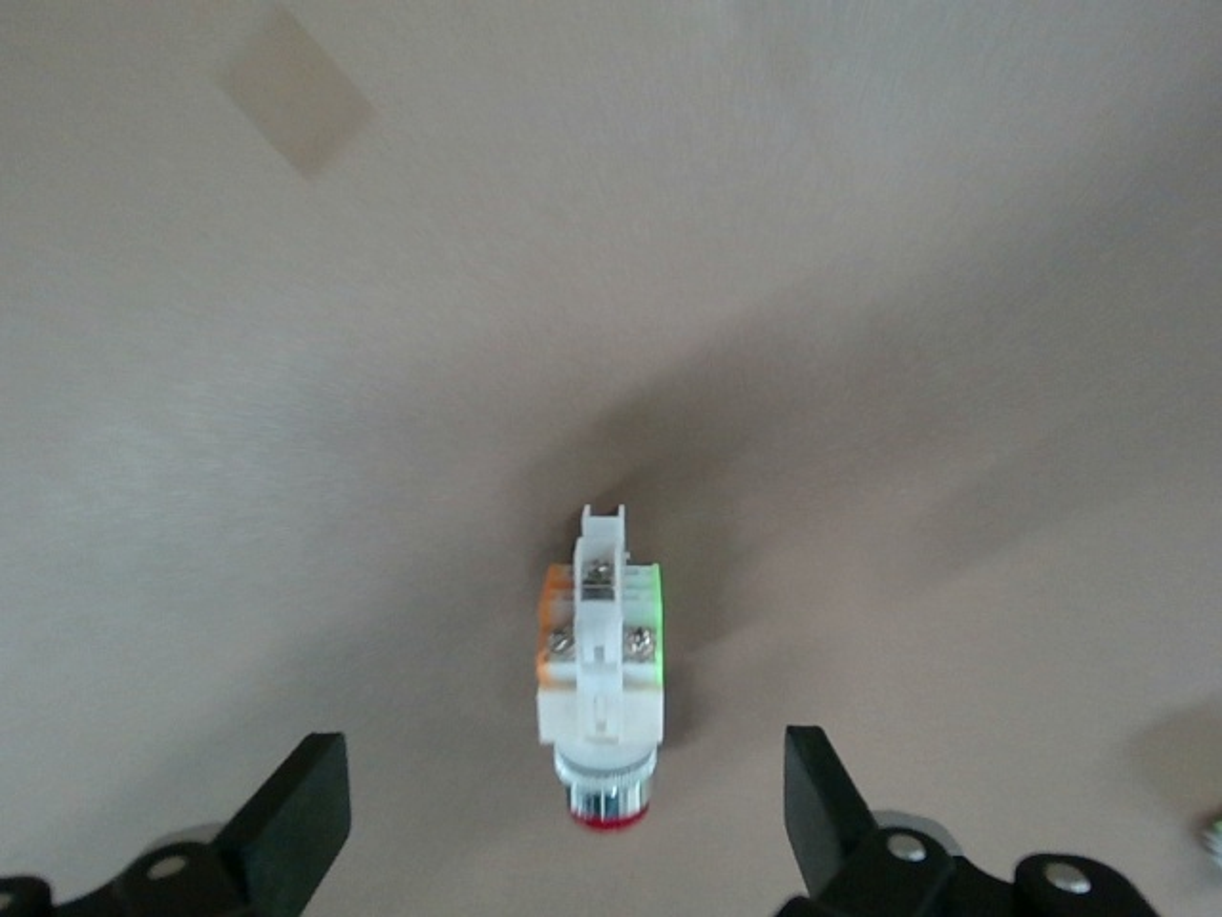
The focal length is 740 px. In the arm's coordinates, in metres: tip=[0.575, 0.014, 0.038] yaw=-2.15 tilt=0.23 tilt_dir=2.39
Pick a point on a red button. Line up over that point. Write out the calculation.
Red button: pixel (600, 667)
Spot straight below the gripper: (574, 719)
Gap right in the picture ≈ 0.006 m
Gap up in the picture ≈ 0.013 m
Picture right, in the arm's axes = (cos(yaw), sin(yaw)) = (cos(-2.15), sin(-2.15)) = (-0.547, -0.837)
Picture up, in the arm's axes = (-sin(yaw), cos(yaw)) = (0.837, -0.547)
Move = gap right × picture right + gap up × picture up = 0.006 × (-0.547, -0.837) + 0.013 × (0.837, -0.547) = (0.008, -0.012) m
New position = tip + move = (0.575, 0.014) + (0.008, -0.012) = (0.583, 0.002) m
Distance to move = √(0.008² + (-0.012)²) = 0.014 m
Lined up before the move (within 0.02 m)? 0.014 < 0.02, so yes
